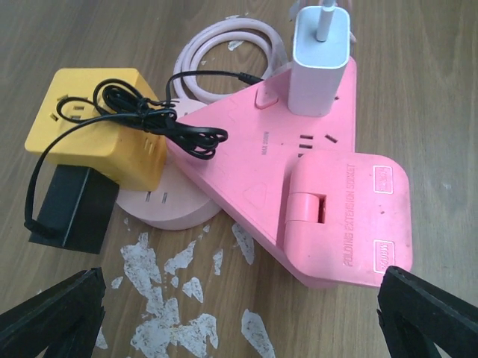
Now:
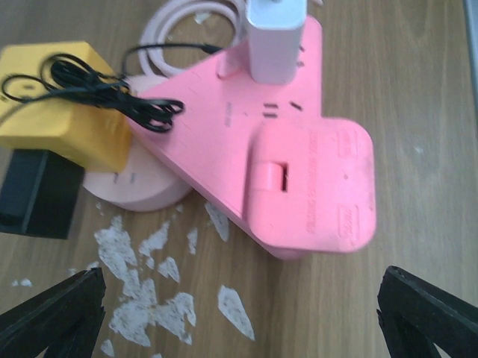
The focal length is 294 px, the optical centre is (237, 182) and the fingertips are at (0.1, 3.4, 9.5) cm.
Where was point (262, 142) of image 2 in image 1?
[301, 173]
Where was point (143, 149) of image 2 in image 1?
[177, 170]
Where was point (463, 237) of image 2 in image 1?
out of view
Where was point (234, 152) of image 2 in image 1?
[270, 180]
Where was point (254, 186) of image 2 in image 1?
[292, 215]
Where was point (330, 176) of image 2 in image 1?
[367, 210]
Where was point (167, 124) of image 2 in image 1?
[210, 151]
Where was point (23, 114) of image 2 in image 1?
[74, 134]
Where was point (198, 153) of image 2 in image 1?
[235, 179]
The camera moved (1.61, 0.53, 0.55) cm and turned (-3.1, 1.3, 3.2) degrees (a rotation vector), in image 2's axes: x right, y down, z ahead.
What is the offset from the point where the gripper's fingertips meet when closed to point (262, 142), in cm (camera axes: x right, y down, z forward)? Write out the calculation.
Match in image 1: (301, 173)
Lens distortion: small
Corrected for the turn = (301, 173) rotated by (3.1, -1.3, -3.2) degrees = (293, 154)
Parallax in x = 293 − 262 = 31 px
Pixels from centre = 293 − 237 = 56 px
Depth = (focal length × move right − pixels from centre × move ahead) / parallax = (294 × 1.61 − 56 × 0.55) / 31 = (473.34 − 30.8) / 31 = 442.54 / 31 = 14.3 cm
Right of the camera = (x − centre x) × depth / focal length = (262 − 237) × 14.3 / 294 = 1.2 cm
Down from the camera = (y − centre y) × depth / focal length = (142 − 182) × 14.3 / 294 = -1.9 cm
Offset = (right, down, depth) − fingertips = (1.2, -1.9, 14.3) − (0.1, 3.4, 9.5) = (1.1, -5.3, 4.8) cm
Between the fingers? no
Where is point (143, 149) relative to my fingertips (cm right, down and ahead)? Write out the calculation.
Match in image 1: (177, 170)
Lens distortion: small
Corrected for the turn = (177, 170) rotated by (3.1, -1.3, -3.2) degrees = (169, 158)
Parallax in x = 169 − 143 = 26 px
Pixels from centre = 169 − 237 = -68 px
Depth = (focal length × move right − pixels from centre × move ahead) / parallax = (294 × 1.61 − (-68) × 0.55) / 26 = (473.34 − (-37.4)) / 26 = 510.74 / 26 = 19.6 cm
Right of the camera = (x − centre x) × depth / focal length = (143 − 237) × 19.6 / 294 = -6.3 cm
Down from the camera = (y − centre y) × depth / focal length = (149 − 182) × 19.6 / 294 = -2.2 cm
Offset = (right, down, depth) − fingertips = (-6.3, -2.2, 19.6) − (0.1, 3.4, 9.5) = (-6.4, -5.6, 10.1) cm
Between the fingers? no
